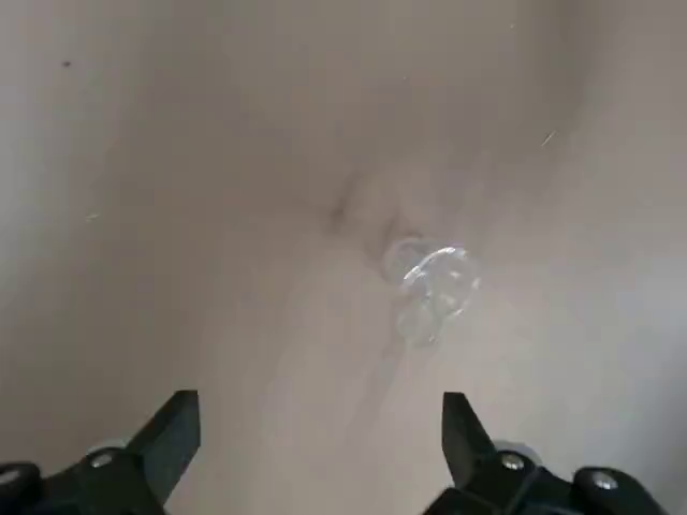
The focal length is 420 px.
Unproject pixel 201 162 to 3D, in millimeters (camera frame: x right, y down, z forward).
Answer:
(-95, -67, 274)

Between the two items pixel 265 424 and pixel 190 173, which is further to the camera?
pixel 265 424

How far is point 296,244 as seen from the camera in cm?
30.3

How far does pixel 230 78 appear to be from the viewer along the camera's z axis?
0.266m

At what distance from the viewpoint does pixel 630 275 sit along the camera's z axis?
388mm

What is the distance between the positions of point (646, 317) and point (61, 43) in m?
0.522

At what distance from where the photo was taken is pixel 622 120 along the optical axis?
346 mm

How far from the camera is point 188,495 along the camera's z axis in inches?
12.94

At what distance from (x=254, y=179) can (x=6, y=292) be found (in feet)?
0.568

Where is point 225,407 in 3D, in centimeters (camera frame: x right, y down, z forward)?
(-9.2, 11.1, 31.9)

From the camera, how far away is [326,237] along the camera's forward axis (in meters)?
0.308

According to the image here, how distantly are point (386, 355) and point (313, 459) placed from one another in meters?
0.109

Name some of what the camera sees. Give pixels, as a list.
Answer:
- glass vessel [435,284]

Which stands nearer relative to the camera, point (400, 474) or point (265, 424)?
point (265, 424)

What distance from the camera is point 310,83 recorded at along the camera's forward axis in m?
0.279

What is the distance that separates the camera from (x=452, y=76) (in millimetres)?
302

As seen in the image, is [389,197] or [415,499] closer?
[389,197]

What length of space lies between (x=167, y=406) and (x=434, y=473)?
33.2 centimetres
